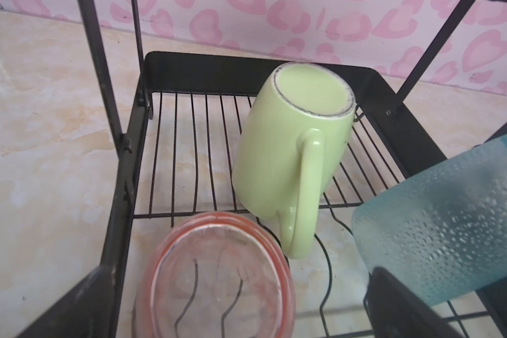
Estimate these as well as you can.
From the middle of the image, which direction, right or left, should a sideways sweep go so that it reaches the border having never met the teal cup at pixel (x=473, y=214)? left
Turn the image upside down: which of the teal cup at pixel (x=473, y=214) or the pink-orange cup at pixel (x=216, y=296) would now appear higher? the pink-orange cup
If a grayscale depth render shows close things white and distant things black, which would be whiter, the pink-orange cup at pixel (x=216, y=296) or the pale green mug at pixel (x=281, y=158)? the pink-orange cup
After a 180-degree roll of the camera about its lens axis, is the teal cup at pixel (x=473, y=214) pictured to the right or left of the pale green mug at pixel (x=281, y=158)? left
